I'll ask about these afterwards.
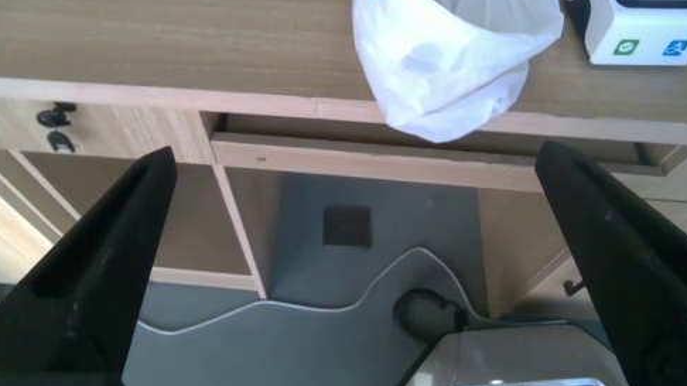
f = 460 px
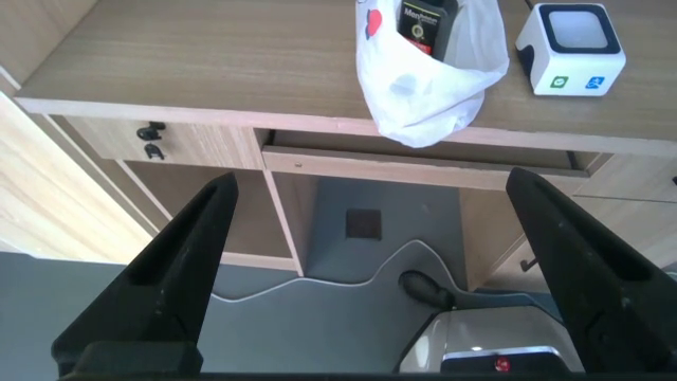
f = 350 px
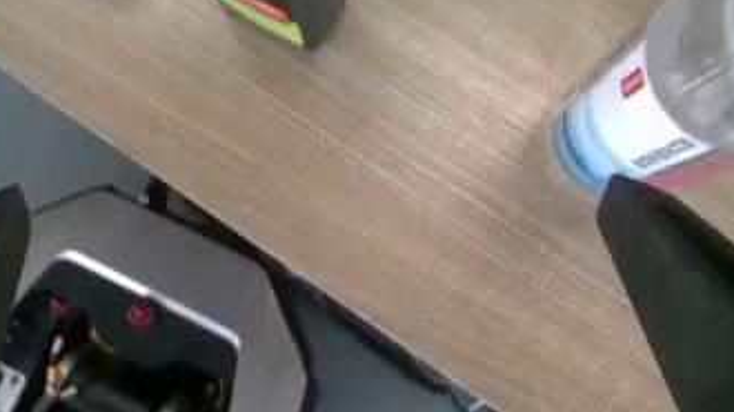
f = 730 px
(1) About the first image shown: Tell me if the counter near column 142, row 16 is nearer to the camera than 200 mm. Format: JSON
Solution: {"answer": false}
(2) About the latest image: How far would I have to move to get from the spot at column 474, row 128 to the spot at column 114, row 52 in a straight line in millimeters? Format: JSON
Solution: {"answer_mm": 193}
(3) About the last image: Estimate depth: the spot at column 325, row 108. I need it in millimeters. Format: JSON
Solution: {"answer_mm": 383}
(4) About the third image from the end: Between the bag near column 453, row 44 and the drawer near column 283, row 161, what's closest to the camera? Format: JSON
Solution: {"answer": "bag"}
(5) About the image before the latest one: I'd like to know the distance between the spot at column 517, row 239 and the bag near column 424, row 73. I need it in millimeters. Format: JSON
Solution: {"answer_mm": 489}
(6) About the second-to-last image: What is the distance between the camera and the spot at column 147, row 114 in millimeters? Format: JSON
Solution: {"answer_mm": 443}
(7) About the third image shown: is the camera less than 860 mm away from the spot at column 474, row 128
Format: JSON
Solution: {"answer": true}
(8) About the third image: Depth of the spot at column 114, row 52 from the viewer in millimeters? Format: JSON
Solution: {"answer_mm": 381}
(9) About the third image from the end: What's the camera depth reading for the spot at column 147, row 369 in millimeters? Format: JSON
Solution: {"answer_mm": 907}
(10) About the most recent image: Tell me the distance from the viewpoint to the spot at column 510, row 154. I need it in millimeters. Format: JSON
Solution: {"answer_mm": 383}
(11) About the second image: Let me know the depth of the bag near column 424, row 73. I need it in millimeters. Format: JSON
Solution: {"answer_mm": 329}
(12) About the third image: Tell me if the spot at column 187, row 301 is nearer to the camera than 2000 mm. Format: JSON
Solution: {"answer": true}
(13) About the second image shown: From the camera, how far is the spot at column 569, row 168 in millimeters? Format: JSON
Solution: {"answer_mm": 515}
